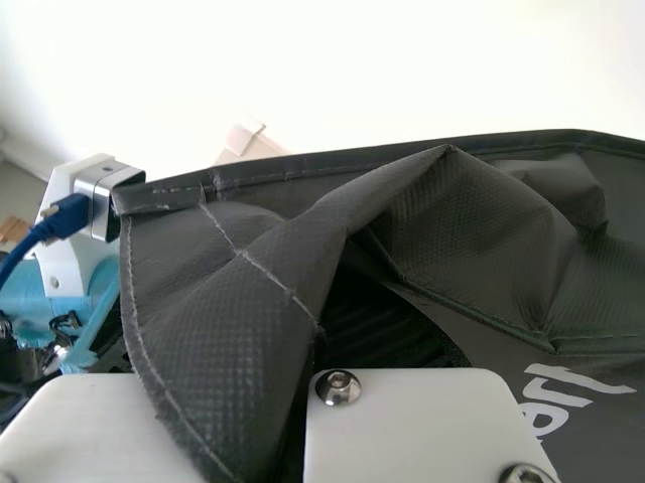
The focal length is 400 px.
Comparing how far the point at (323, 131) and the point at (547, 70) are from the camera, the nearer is the point at (547, 70).
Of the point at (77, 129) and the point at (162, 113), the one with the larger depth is the point at (77, 129).
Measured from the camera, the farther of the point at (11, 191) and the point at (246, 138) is the point at (11, 191).
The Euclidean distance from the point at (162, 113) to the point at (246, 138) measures 8 inches.
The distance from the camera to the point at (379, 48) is 23 inches.
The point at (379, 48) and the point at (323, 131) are 7 inches apart.
